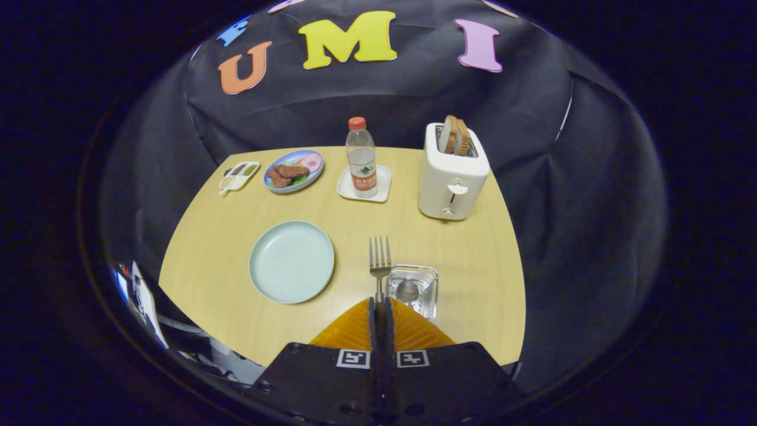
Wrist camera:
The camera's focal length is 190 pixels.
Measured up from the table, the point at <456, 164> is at 171 millimeters.
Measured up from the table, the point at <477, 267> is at 0 millimeters.
